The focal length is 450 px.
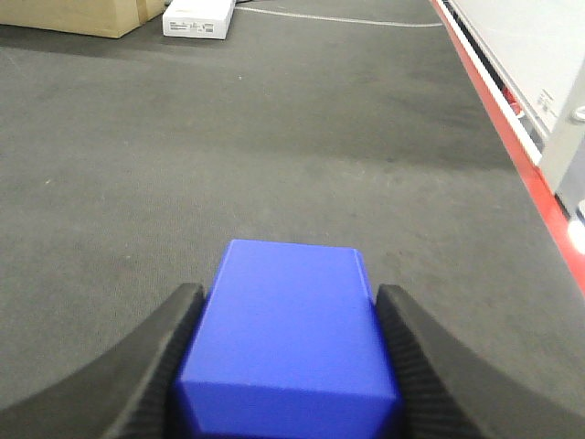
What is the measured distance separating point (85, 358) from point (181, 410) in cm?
33.3

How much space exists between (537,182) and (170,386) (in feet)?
2.183

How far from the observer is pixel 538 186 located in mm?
630

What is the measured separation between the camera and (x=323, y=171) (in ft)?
2.062

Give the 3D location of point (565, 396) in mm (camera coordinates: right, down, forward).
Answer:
(223, 157, 373)

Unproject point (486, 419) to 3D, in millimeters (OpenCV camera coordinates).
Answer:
(28, 31, 66)

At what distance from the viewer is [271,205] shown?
55.8 cm

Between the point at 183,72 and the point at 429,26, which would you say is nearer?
the point at 183,72

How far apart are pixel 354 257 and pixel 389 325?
3.9 centimetres

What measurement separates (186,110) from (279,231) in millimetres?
338

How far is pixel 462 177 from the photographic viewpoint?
0.634m

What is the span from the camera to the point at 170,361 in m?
0.089

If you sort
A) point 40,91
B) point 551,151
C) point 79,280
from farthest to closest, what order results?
point 40,91 → point 551,151 → point 79,280

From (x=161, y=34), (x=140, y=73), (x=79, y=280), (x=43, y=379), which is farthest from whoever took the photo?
(x=161, y=34)

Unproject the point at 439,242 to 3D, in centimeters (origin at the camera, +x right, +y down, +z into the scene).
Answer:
(16.8, 4.4, 52.0)

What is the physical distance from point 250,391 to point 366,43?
110.3cm

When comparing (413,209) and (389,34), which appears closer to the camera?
(413,209)

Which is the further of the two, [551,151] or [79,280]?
[551,151]

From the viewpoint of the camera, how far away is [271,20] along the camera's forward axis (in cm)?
120.0

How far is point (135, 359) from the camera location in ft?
0.276

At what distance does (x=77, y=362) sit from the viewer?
37.0cm

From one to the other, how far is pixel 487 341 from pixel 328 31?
3.067ft

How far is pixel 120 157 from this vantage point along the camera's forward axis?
2.040 ft
